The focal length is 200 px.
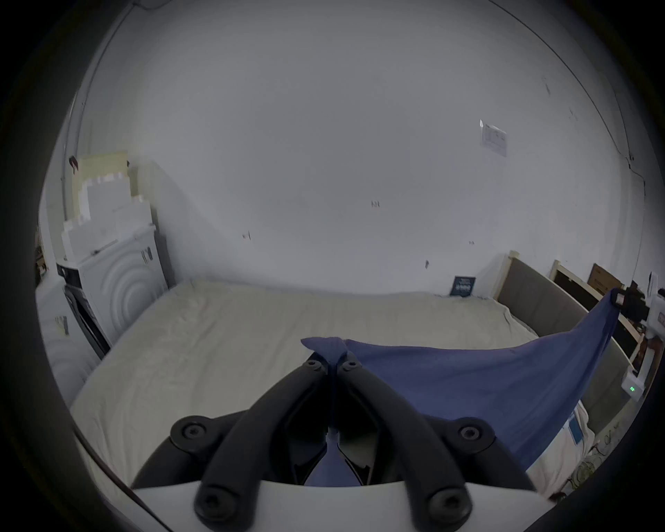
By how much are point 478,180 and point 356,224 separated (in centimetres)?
73.3

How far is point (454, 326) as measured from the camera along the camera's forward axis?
2.568 feet

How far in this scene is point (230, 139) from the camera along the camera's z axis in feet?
2.468

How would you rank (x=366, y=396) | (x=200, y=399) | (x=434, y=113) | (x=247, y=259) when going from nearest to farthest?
(x=366, y=396), (x=200, y=399), (x=434, y=113), (x=247, y=259)

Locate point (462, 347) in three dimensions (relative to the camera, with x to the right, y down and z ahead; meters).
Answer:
(0.539, 0.336, 0.659)

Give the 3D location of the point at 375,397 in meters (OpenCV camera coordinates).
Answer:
(0.017, 0.051, 0.064)

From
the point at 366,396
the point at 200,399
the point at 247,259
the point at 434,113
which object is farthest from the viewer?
the point at 247,259

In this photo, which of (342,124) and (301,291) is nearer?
(342,124)

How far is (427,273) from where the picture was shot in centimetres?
103.8

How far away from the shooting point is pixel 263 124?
2.396 ft

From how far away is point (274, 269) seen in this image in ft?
3.409

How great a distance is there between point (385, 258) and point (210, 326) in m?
0.890

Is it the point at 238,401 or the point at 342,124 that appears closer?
the point at 238,401

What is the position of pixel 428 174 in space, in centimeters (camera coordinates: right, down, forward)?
(46.6, -45.2, 81.7)

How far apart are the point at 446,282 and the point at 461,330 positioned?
14.71 inches

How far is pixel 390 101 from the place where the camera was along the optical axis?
67.5 cm

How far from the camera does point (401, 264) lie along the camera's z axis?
3.336ft

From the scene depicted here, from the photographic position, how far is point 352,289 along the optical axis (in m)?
1.078

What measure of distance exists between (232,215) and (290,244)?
0.350 metres

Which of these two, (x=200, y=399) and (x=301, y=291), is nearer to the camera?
(x=200, y=399)

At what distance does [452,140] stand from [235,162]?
1087mm

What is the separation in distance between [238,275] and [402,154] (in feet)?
3.550

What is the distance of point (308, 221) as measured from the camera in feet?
3.064
